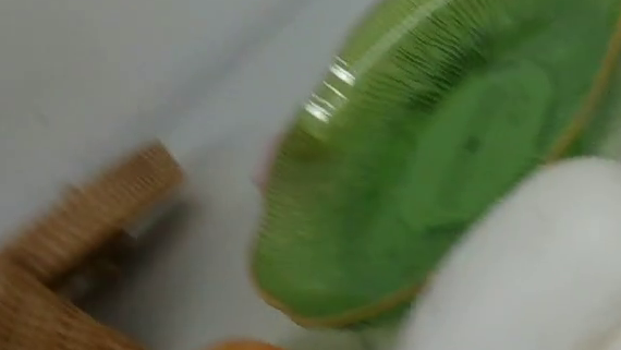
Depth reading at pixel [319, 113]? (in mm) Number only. 585
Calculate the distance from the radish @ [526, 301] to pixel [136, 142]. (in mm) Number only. 668
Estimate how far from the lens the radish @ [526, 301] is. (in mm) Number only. 333
